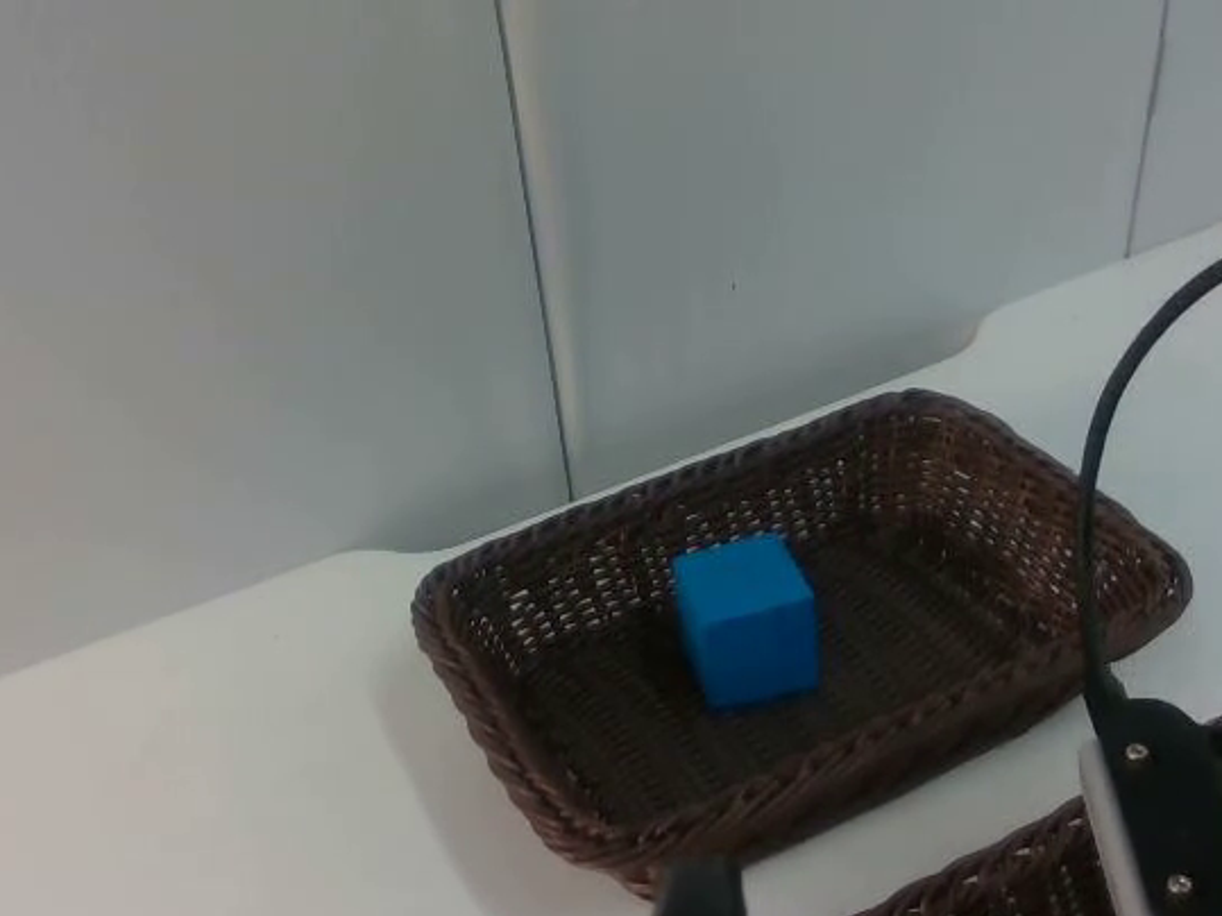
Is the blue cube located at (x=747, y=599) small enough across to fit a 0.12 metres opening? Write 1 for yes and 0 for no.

1

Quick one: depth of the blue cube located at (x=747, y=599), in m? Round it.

0.57 metres

